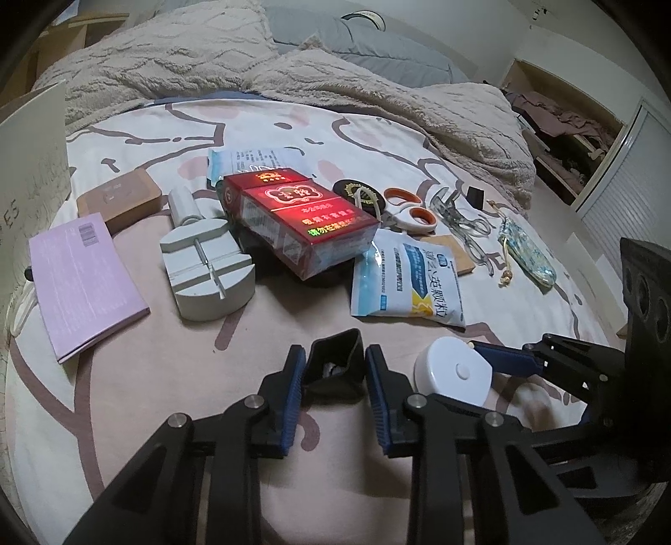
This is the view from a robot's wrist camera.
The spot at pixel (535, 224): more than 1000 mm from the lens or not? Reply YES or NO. NO
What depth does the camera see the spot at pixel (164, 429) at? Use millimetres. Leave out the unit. 59
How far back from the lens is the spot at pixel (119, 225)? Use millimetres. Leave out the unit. 140
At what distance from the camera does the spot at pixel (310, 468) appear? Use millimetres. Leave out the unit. 96
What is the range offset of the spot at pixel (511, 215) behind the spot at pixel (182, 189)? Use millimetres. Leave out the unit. 204
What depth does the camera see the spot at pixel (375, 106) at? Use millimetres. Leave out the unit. 371
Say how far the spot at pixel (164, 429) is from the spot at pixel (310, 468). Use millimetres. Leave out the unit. 68
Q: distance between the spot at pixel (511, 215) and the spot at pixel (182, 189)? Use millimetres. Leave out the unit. 474
